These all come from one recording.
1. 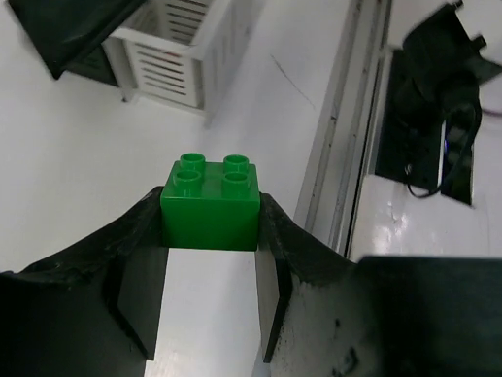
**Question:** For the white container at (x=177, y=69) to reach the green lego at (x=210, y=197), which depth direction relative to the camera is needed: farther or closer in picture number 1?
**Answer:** Closer.

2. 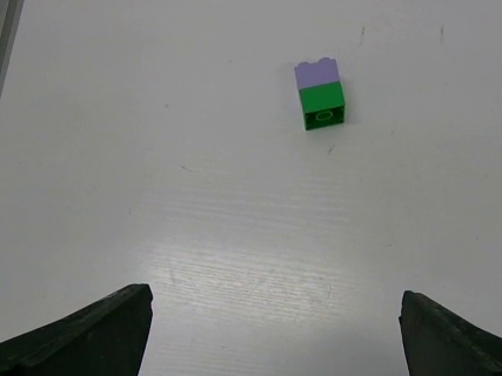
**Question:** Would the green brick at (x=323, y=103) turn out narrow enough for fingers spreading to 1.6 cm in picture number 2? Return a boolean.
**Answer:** False

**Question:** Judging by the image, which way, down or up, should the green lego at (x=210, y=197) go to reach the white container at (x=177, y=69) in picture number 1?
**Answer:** Up.

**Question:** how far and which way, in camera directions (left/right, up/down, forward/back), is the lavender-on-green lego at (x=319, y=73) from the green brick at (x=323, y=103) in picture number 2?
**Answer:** Left: 0.3 cm / up: 2.3 cm / forward: 0.4 cm.

